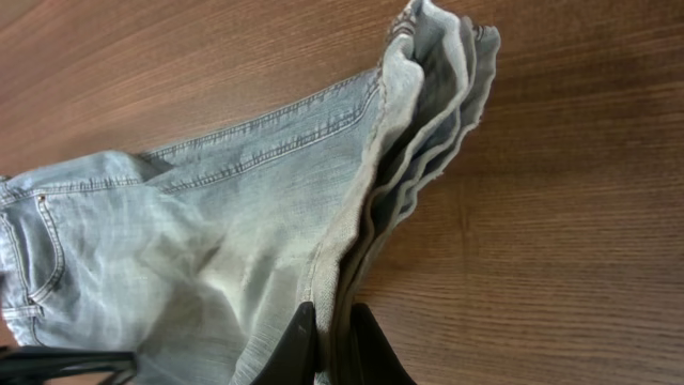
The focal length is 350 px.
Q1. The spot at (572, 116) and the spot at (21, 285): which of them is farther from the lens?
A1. The spot at (21, 285).

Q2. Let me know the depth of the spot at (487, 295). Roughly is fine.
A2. Approximately 0.21 m.

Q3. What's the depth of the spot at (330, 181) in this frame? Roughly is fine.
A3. Approximately 0.24 m.

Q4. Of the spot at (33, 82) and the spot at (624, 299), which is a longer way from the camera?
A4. The spot at (33, 82).

